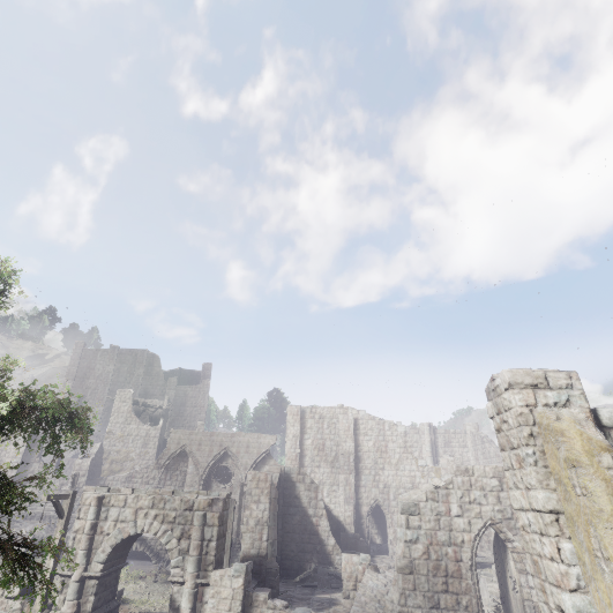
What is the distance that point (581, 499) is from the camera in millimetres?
6157

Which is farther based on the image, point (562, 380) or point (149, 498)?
point (149, 498)

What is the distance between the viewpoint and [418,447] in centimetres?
4305

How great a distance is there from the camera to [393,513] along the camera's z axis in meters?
32.3

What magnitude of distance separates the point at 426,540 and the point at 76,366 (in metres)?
54.3

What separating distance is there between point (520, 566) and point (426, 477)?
65.9 ft

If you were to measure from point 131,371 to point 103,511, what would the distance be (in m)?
43.5

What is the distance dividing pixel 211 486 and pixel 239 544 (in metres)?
8.04

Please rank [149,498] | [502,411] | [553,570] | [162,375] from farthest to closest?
[162,375] → [149,498] → [502,411] → [553,570]

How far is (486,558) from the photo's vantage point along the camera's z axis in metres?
24.1

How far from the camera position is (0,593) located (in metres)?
14.3

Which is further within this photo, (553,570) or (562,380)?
(562,380)

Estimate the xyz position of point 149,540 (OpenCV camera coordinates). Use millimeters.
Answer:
(-10860, 16203, 25252)

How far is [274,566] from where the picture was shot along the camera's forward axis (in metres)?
18.4

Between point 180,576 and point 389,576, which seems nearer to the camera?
point 180,576

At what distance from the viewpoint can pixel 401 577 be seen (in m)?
14.1

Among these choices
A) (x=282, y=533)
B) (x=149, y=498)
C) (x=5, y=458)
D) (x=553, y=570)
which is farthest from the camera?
(x=5, y=458)

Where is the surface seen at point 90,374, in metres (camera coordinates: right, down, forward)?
(-32.01, 10.33, 53.27)

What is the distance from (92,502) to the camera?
15358 mm

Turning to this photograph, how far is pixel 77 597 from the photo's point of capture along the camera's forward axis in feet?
45.9

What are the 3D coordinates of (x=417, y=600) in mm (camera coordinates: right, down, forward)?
(3913, 10612, 13717)

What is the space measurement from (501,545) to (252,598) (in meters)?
9.86

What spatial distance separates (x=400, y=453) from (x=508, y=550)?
20019 mm
